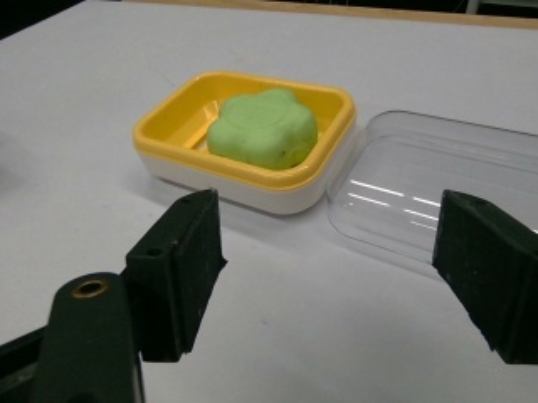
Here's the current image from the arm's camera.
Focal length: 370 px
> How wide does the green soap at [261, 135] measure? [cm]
roughly 6.2 cm
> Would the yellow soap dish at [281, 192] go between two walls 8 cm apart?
No.
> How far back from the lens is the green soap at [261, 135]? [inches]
The depth is 7.8 in.
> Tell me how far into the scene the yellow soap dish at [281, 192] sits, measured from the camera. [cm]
About 19.2 cm from the camera.
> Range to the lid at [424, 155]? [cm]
Estimated at 23.6 cm.
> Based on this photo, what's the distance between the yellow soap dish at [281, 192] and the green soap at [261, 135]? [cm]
About 3.4 cm apart.
